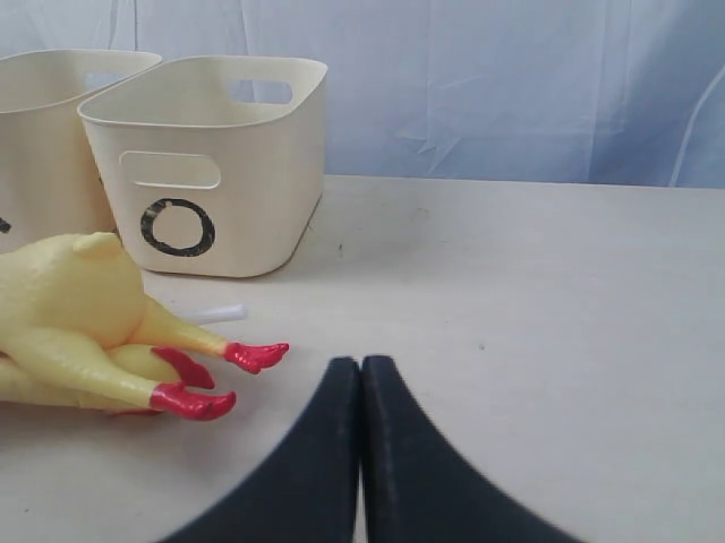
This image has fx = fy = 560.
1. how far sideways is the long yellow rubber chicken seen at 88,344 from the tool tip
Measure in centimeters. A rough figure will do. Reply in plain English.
The side-to-side move that centers the gripper on the long yellow rubber chicken seen at 88,344 is 15 cm left.
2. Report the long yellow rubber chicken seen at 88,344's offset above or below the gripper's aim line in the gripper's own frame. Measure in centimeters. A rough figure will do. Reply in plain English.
For the arm to point straight at the long yellow rubber chicken seen at 88,344, its up/down shift in the tool frame is 9 cm down.
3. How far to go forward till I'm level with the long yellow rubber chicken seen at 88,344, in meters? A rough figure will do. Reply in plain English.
The forward offset of the long yellow rubber chicken seen at 88,344 from the gripper's fingertips along the tool axis is 0.17 m.
